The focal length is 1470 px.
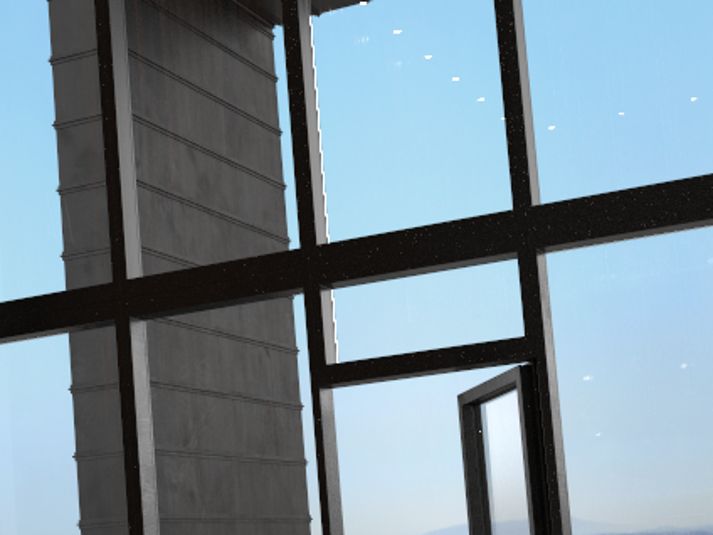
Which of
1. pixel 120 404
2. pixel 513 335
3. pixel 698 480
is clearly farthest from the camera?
pixel 120 404

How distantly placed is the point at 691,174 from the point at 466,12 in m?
1.08

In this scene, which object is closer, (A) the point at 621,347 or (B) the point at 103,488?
(A) the point at 621,347

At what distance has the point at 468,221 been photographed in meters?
5.47

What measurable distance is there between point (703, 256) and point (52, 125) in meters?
2.84

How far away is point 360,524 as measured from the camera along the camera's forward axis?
23.8 m

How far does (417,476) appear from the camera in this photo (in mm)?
23767

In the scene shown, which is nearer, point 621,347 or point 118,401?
point 621,347

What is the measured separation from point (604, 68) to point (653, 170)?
1.40 ft

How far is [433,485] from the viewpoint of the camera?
2366 cm

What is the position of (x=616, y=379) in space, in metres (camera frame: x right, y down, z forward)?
(0.92, 0.40, 5.26)

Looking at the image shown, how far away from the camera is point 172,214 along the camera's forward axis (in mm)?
6101

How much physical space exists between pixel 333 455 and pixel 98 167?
1658 mm

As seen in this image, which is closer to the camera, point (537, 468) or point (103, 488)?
point (537, 468)

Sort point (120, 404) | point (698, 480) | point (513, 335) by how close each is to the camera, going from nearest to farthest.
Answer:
point (698, 480), point (513, 335), point (120, 404)

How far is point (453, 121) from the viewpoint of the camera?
5670mm

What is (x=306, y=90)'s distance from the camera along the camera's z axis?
5.85 metres

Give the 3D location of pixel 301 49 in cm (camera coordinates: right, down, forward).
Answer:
(-22, -84, 586)

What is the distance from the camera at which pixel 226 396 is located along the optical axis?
587cm

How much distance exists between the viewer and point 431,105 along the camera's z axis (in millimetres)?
5719

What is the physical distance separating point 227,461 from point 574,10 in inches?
85.1

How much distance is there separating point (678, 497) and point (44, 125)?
313cm

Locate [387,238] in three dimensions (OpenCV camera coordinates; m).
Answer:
(0.11, -0.10, 5.58)
